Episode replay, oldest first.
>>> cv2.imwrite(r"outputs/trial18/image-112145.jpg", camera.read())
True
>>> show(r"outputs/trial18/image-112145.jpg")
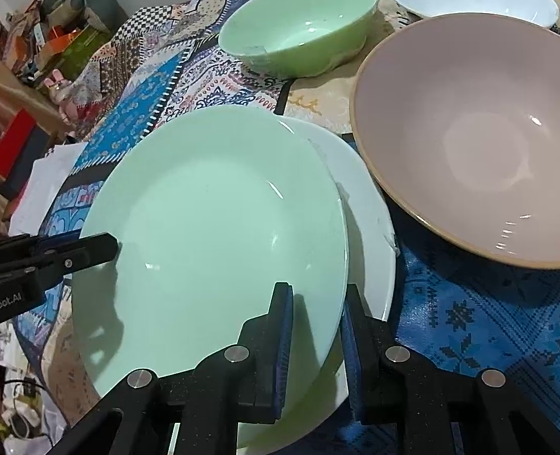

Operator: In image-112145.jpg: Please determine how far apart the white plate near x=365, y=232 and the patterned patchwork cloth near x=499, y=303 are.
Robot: Somewhere around 2.8 inches.
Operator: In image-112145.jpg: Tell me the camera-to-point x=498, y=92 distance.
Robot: The camera is 5.9 inches from point x=498, y=92.
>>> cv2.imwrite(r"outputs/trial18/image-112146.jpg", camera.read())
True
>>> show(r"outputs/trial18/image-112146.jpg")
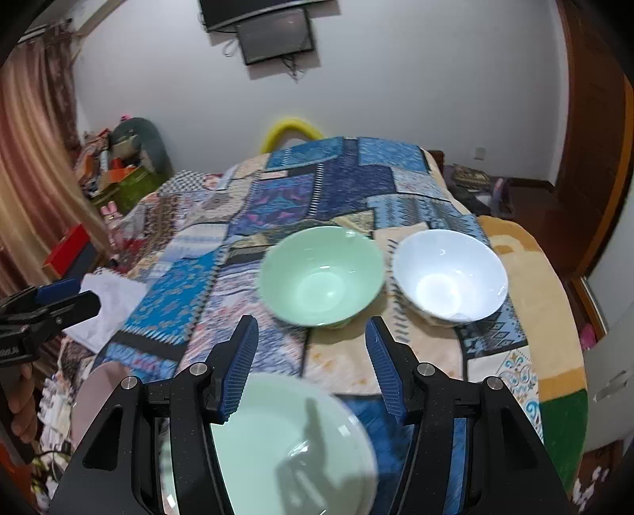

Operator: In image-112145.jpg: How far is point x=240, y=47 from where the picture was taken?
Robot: The camera is 9.9 inches from point x=240, y=47.
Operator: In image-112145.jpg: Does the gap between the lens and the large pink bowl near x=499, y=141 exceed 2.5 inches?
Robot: Yes
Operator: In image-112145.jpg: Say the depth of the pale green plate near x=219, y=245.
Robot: Its depth is about 6.4 inches.
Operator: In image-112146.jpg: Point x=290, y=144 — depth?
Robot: Somewhere near 55.4 inches.
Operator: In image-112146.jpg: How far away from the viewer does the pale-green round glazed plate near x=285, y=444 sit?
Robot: The camera is 6.9 inches from the pale-green round glazed plate near x=285, y=444.
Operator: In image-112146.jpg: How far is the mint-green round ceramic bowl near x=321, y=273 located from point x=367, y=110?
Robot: About 52.0 inches apart.
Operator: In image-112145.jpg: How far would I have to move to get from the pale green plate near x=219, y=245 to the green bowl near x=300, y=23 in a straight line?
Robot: Around 9.8 inches, point to point.
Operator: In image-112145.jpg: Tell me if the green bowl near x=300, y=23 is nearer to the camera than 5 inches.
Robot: No
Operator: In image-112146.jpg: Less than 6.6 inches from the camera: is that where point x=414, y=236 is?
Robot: No
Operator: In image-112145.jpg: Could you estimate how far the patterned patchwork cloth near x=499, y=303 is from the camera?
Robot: Close to 4.4 inches.
